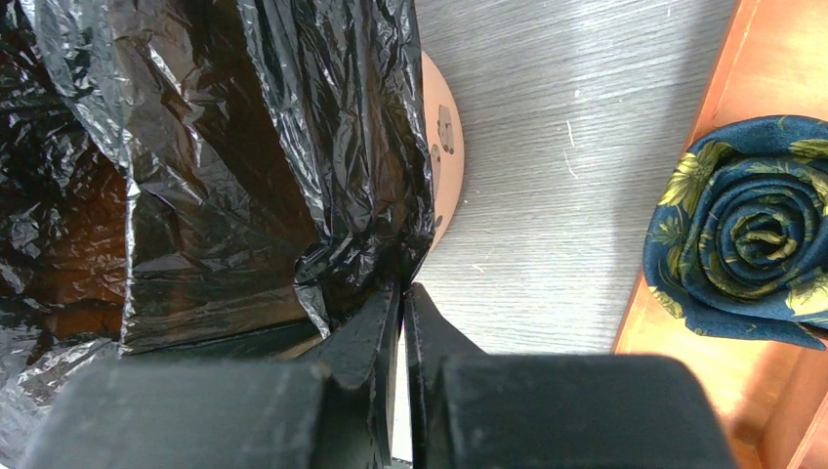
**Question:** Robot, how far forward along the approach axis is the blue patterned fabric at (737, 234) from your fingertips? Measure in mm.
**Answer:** 53 mm

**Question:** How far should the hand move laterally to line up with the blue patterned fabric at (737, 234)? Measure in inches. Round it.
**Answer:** 7 in right

